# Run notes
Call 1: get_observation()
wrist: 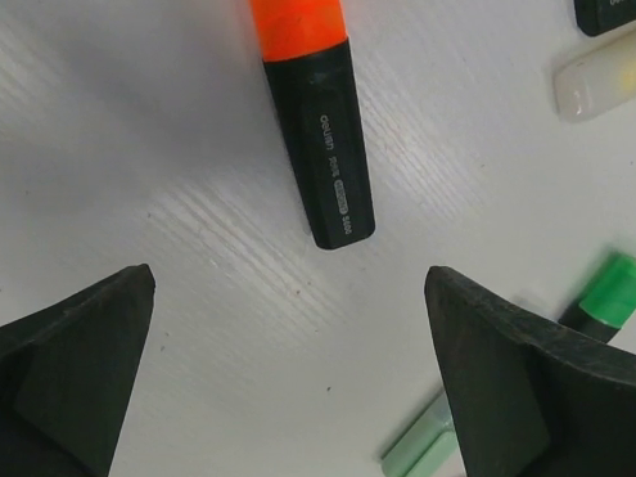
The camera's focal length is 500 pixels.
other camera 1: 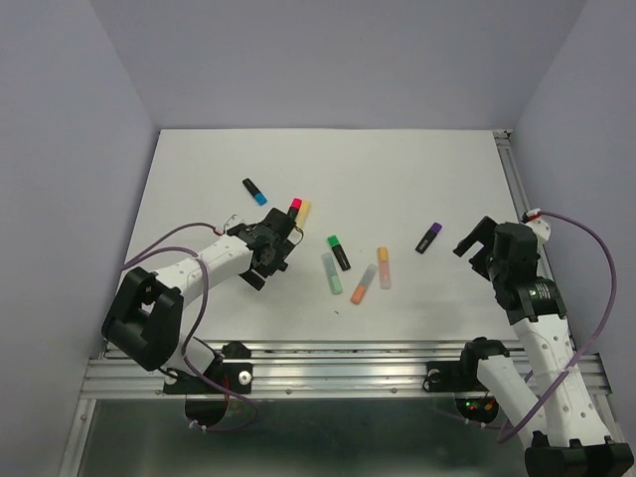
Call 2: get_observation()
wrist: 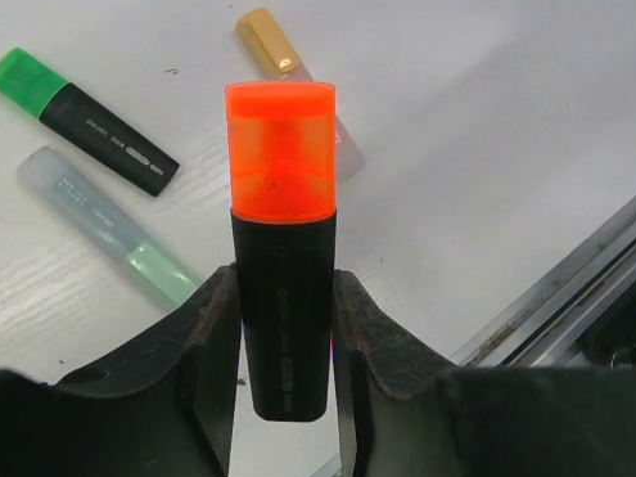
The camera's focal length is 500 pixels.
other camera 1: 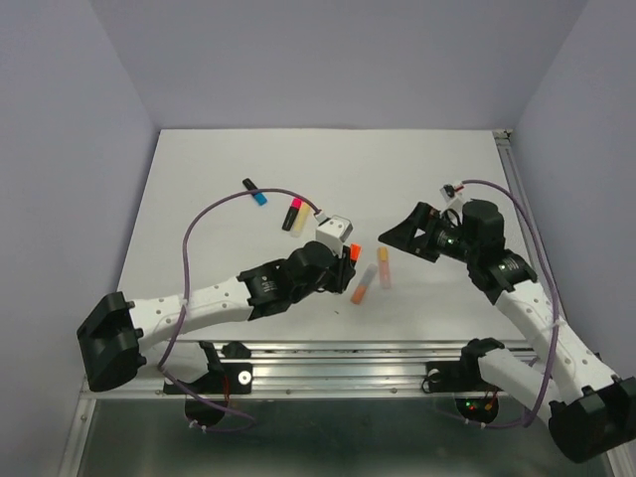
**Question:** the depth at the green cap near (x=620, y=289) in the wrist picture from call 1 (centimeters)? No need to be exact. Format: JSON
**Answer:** {"estimate_cm": 24}

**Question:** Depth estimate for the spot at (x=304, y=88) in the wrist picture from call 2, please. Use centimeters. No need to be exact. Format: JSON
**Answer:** {"estimate_cm": 12}

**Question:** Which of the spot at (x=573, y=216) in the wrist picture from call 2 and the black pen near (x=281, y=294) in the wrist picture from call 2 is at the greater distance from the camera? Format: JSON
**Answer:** {"estimate": "spot at (x=573, y=216) in the wrist picture from call 2"}

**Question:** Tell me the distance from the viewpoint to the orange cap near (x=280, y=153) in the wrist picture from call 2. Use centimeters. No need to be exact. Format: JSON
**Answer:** {"estimate_cm": 12}

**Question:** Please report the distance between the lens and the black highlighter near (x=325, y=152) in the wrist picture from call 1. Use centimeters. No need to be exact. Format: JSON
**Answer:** {"estimate_cm": 17}

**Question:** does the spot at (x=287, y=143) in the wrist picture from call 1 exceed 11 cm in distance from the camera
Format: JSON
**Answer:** {"estimate": true}

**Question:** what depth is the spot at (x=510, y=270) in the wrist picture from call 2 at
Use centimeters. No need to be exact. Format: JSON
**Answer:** {"estimate_cm": 35}

